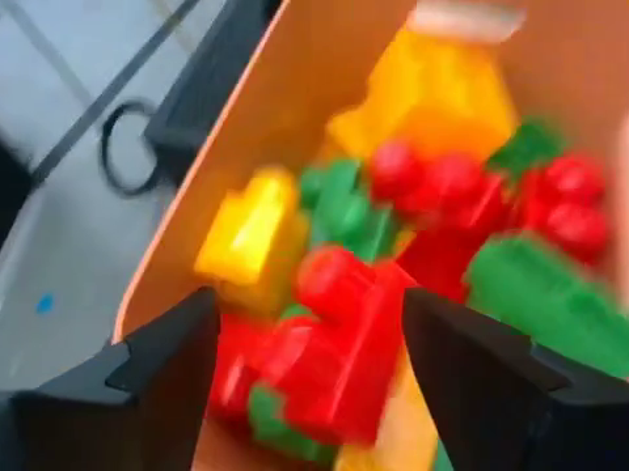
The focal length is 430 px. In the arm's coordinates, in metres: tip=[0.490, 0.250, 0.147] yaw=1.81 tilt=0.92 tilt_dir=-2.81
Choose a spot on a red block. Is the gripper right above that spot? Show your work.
Red block: pixel (355, 347)
Going straight down, the gripper lands at: (321, 372)
Gap right in the image ≈ 0.013 m
Gap up in the image ≈ 0.008 m
Image right, in the arm's axes = (cos(yaw), sin(yaw)) = (cos(1.81), sin(1.81)) = (-0.237, 0.972)
Image up, in the arm's axes = (-sin(yaw), cos(yaw)) = (-0.972, -0.237)
Move = gap right × image right + gap up × image up = 0.013 × (-0.237, 0.972) + 0.008 × (-0.972, -0.237) = (-0.011, 0.011) m
Goal = tip + move = (0.490, 0.250) + (-0.011, 0.011) = (0.479, 0.261) m
Distance to move = √((-0.011)² + 0.011²) = 0.016 m
Lined up (within 0.02 m)? 0.016 < 0.02, so yes
